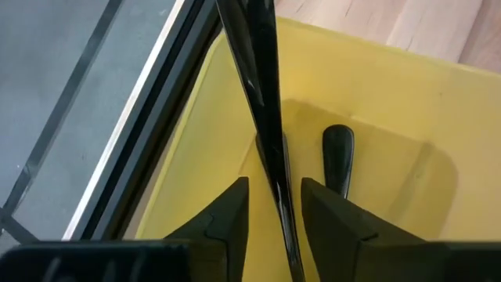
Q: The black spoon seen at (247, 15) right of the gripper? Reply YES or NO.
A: NO
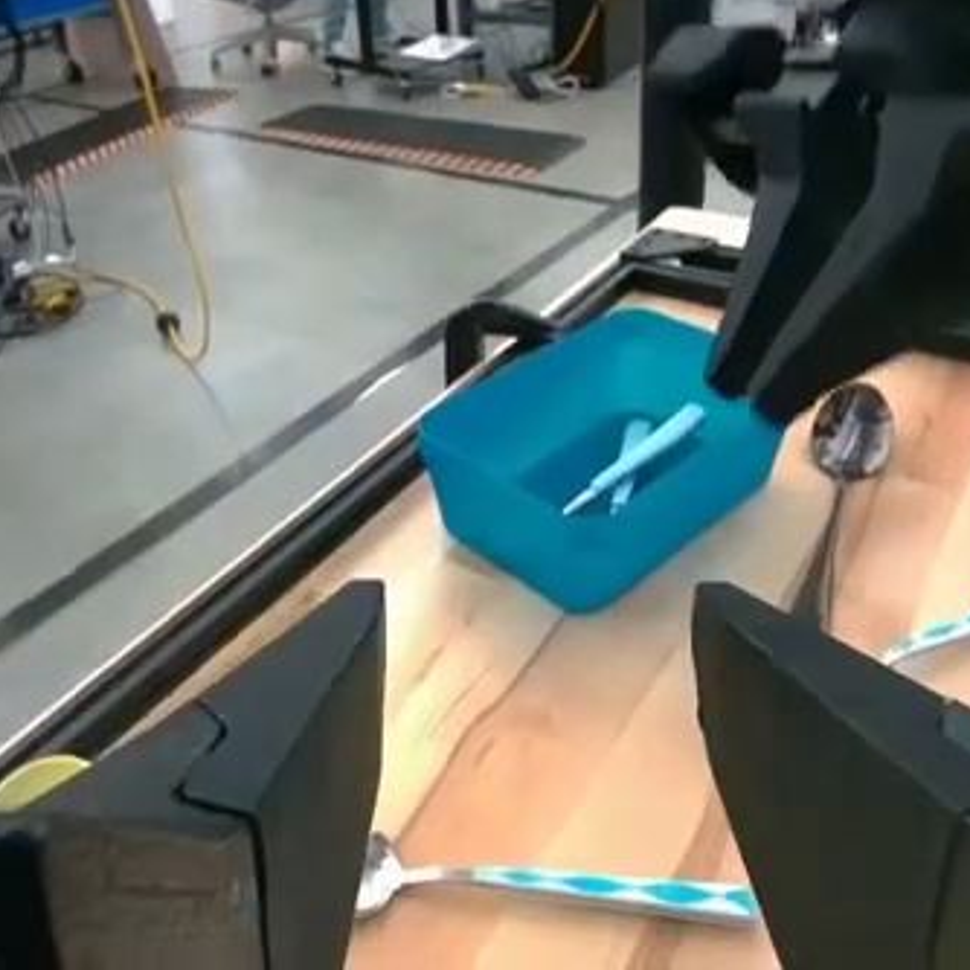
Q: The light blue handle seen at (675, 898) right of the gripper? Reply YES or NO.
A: YES
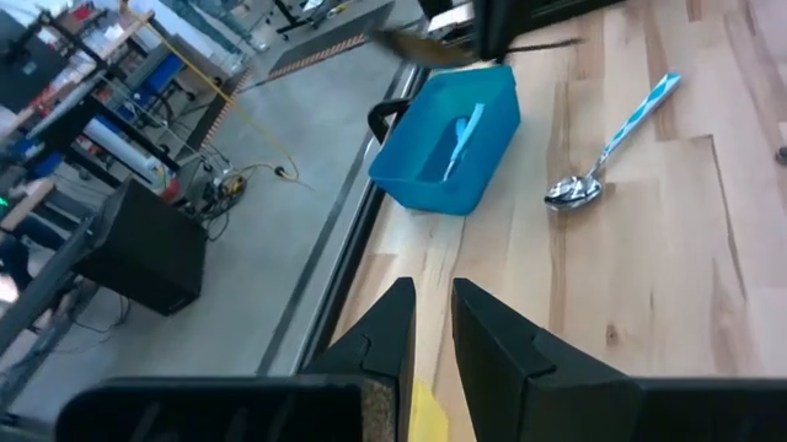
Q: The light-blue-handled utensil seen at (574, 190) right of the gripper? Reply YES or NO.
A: YES
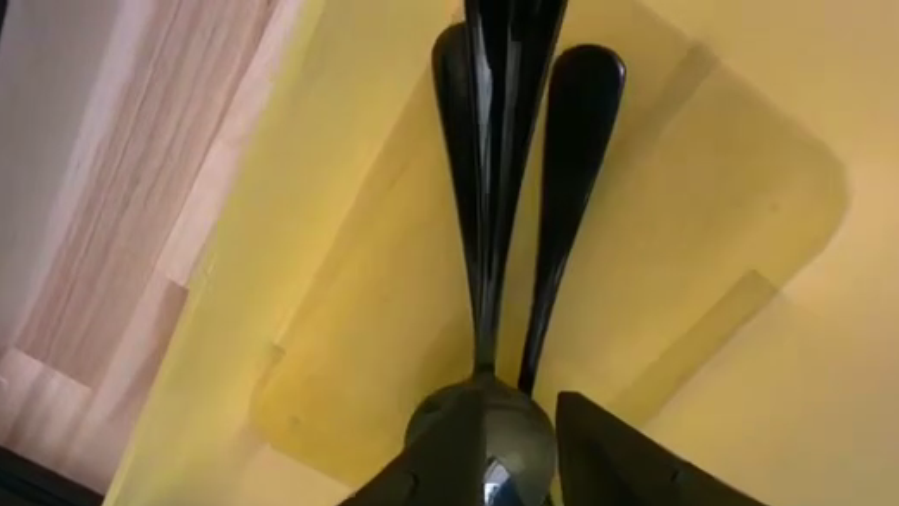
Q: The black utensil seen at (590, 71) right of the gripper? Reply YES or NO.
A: YES
